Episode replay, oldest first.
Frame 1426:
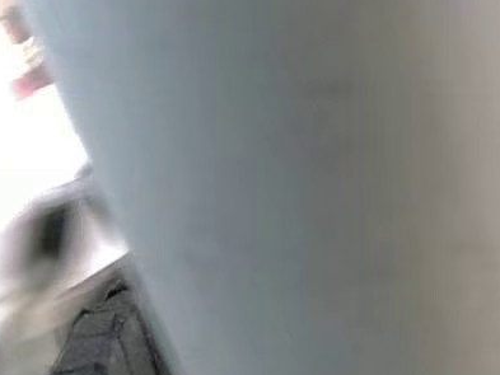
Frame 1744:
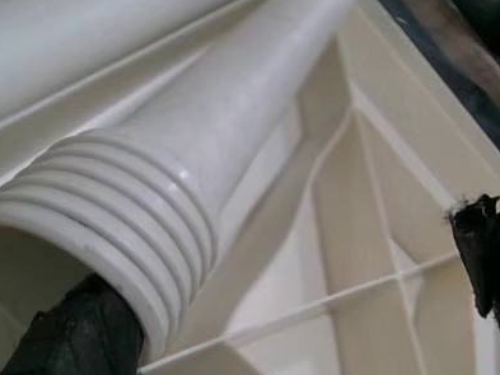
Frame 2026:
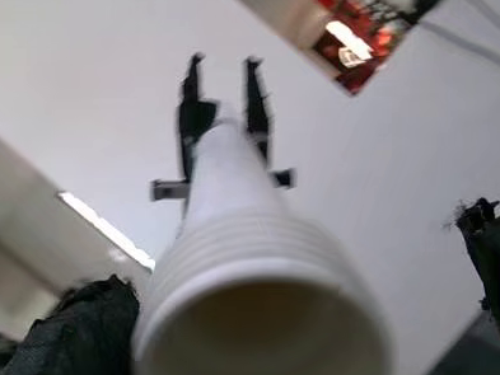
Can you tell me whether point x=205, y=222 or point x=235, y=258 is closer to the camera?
Point x=235, y=258
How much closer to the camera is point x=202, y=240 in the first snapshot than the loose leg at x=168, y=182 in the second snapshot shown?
4.3 centimeters
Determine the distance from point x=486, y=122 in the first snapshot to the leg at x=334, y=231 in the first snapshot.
1.6 centimeters
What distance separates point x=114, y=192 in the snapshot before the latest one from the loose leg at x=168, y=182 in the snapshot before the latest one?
1.0 centimeters
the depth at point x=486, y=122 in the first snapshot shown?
4.5 centimeters
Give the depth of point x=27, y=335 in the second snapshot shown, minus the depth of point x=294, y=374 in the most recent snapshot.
-2.4 centimeters
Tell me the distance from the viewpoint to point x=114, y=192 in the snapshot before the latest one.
8.4 centimeters
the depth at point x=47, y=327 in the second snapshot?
7.1 centimeters
